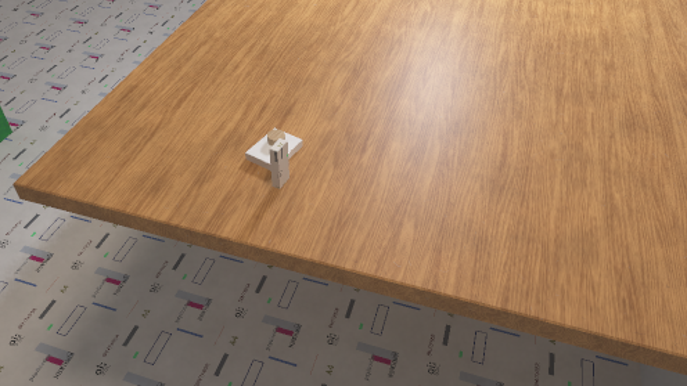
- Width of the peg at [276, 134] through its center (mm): 23
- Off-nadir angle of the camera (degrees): 46
